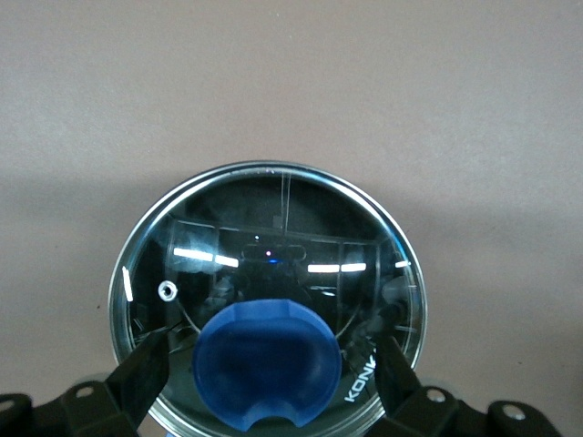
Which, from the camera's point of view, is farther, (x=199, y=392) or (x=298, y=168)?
(x=298, y=168)

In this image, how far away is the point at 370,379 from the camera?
193 mm

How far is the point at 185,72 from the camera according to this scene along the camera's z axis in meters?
0.254

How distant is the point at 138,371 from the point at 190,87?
0.202 metres

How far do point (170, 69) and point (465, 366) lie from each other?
12.86 inches

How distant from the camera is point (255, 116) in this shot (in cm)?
25.9

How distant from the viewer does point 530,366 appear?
0.952 ft

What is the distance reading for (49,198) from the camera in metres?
0.263

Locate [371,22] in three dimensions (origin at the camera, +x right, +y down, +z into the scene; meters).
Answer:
(0.055, -0.144, 0.252)

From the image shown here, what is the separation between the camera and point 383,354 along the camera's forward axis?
136 millimetres

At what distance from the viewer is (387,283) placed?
0.627 feet

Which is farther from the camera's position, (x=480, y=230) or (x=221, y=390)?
(x=480, y=230)

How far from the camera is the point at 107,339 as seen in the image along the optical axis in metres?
0.279

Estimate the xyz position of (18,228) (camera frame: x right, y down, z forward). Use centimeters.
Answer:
(-21.0, 0.5, 26.6)

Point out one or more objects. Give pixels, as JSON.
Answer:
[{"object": "glass lid", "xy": [273, 237]}]

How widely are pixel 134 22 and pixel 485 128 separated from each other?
0.268 meters

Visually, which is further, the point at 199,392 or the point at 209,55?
the point at 209,55

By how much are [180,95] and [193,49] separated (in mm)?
33
